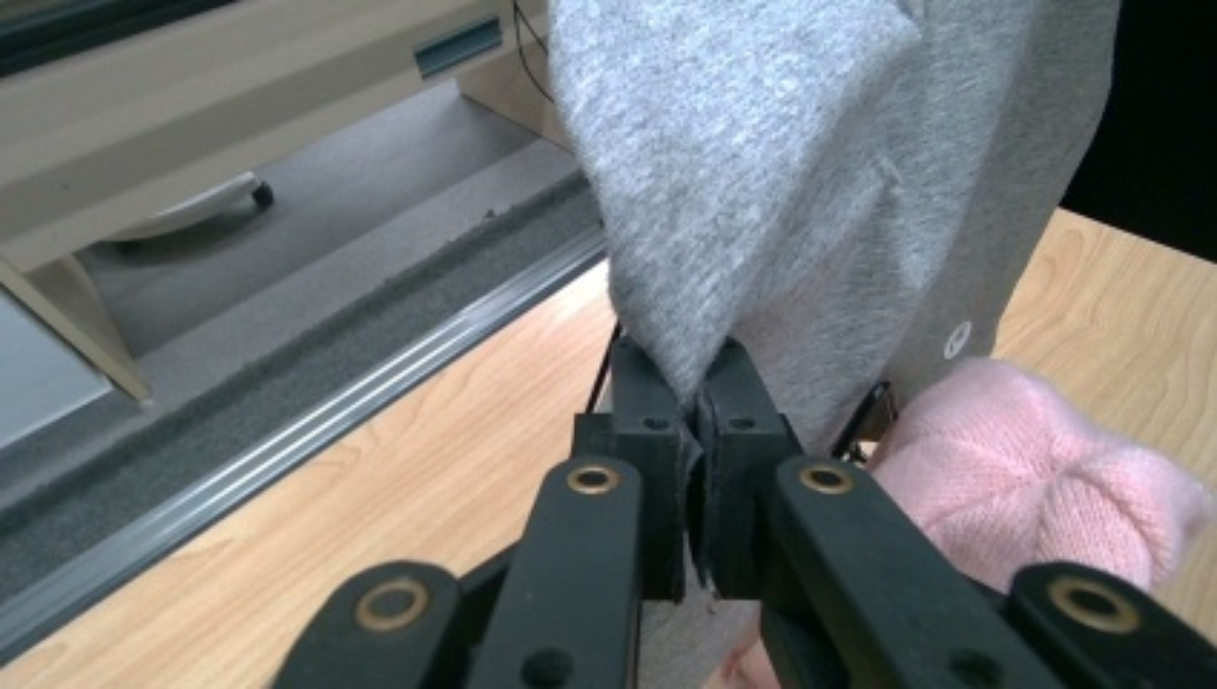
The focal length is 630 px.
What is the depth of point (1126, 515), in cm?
11.8
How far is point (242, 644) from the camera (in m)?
0.313
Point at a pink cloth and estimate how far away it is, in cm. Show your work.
Pixel: (1026, 489)
Opposite edges: (905, 412), (1162, 579)
Size in pixels = √((1162 - 905)² + (579 - 412)²) = 306 px
Actual size ≈ 6.7 cm
Depth = focal length · actual size / size in pixels = 630 · 6.7 / 306 = 13.8 cm
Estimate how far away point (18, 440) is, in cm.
109.2
